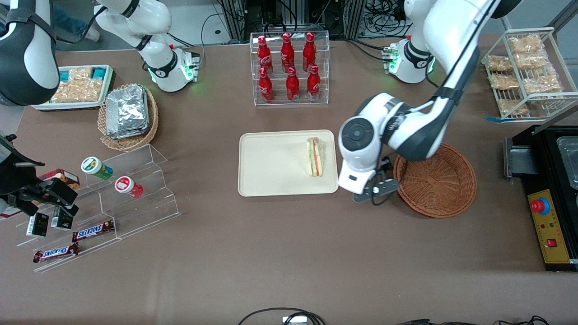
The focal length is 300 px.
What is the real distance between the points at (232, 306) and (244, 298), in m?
0.042
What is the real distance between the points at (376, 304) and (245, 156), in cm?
69.0
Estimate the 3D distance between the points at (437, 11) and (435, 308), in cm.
85.1
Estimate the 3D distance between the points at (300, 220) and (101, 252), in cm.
71.1
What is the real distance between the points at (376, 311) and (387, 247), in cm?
20.3
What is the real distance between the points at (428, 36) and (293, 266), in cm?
77.3
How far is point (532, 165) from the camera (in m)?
1.044
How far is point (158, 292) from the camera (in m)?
0.984
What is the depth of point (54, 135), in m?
1.243
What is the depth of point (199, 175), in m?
1.151
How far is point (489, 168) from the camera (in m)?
1.100
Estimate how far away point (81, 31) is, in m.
2.356
